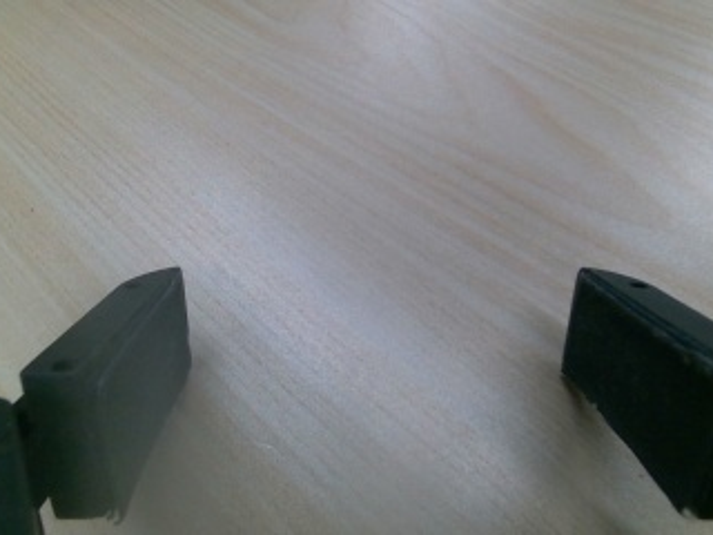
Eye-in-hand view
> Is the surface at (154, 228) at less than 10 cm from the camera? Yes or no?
No.
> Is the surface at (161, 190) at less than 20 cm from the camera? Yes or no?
Yes.
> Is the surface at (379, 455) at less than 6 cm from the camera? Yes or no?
No.
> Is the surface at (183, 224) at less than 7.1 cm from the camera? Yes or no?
No.
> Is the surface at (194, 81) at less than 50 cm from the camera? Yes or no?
Yes.
